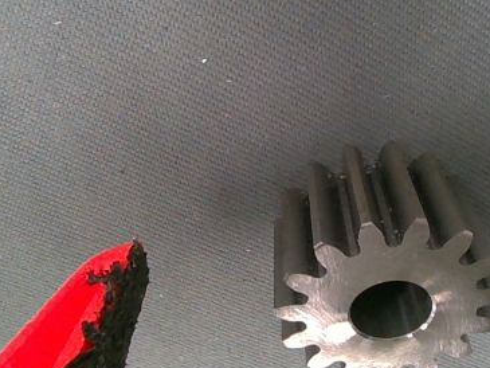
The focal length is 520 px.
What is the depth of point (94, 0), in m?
0.087
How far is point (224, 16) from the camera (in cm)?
9.0
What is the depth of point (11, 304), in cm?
12.1
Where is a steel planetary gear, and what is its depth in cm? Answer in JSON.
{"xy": [385, 297], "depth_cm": 10.0}
